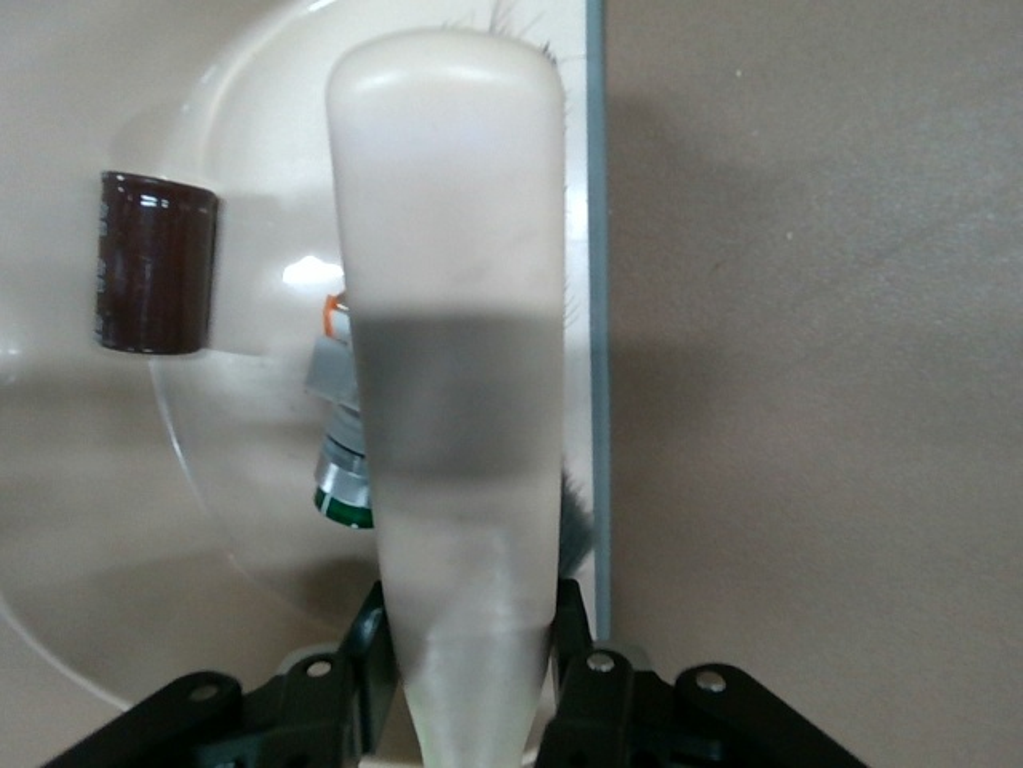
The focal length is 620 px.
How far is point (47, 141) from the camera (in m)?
0.177
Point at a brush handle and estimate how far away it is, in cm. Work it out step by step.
Pixel: (449, 400)
Edge pixels: (362, 409), (563, 389)
Apparent size = sqrt((563 - 362)**2 + (409 - 389)**2) = 202 px
True size ~ 4.0 cm
Depth = focal length * true size / apparent size = 620 * 4.0 / 202 = 12.3 cm
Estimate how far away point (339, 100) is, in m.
0.101
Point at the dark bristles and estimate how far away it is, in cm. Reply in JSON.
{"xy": [576, 528], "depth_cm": 17.7}
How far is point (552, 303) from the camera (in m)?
0.118
